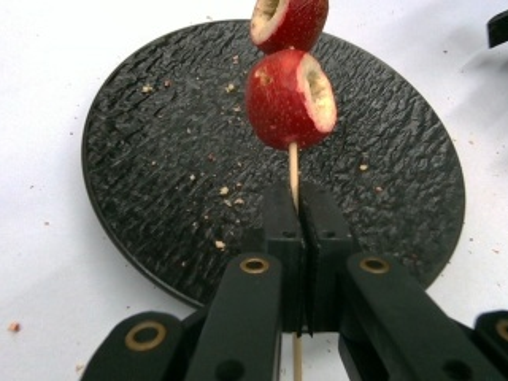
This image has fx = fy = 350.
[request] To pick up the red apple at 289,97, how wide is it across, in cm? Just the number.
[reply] 3.0
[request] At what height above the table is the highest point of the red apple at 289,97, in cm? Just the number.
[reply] 9.4
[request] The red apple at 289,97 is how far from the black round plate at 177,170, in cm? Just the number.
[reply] 9.0
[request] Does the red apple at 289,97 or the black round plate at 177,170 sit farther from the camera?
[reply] black round plate
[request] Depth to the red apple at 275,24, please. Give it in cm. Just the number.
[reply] 12.2
